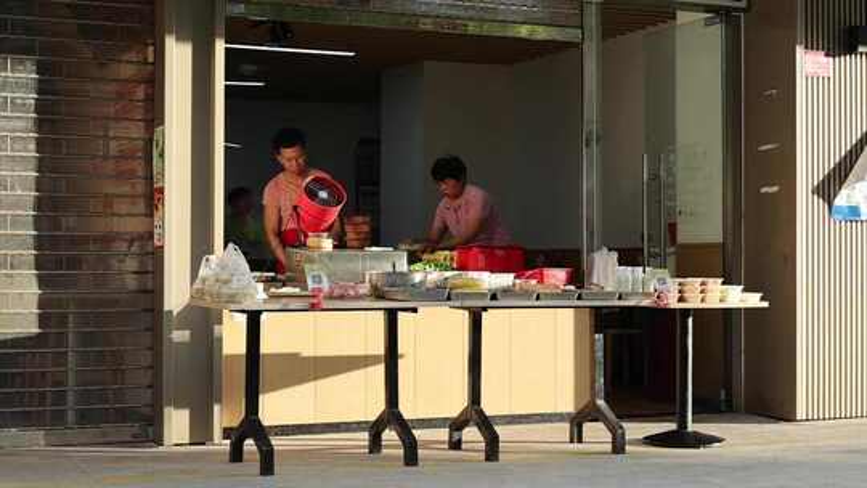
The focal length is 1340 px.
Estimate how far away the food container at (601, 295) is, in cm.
679.7
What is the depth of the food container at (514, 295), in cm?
664.5
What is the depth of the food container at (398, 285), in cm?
654.3
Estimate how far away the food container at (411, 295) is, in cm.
643.4
